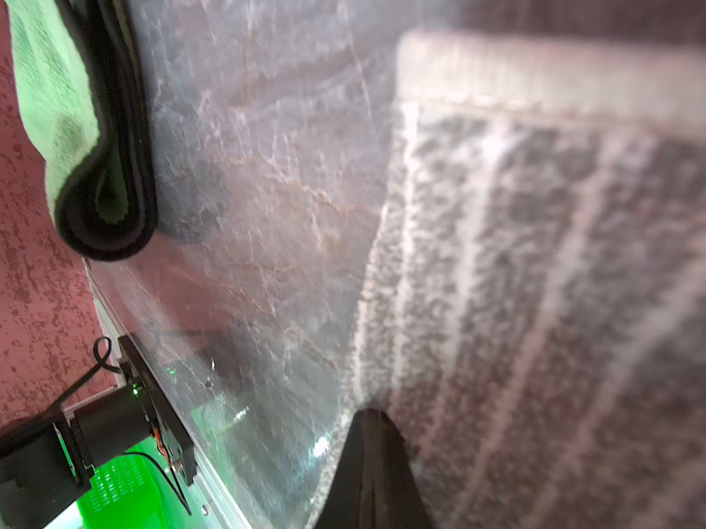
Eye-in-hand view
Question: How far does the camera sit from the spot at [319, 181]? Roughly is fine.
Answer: About 91 mm.

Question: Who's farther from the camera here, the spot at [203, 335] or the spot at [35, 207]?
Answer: The spot at [35, 207].

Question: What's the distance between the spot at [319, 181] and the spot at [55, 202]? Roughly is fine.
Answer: About 177 mm.

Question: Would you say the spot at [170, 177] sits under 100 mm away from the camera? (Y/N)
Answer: N.

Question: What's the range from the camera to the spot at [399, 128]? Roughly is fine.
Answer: About 69 mm.

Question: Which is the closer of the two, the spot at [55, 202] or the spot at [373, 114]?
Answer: The spot at [373, 114].

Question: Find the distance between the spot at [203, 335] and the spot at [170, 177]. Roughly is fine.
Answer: About 94 mm.

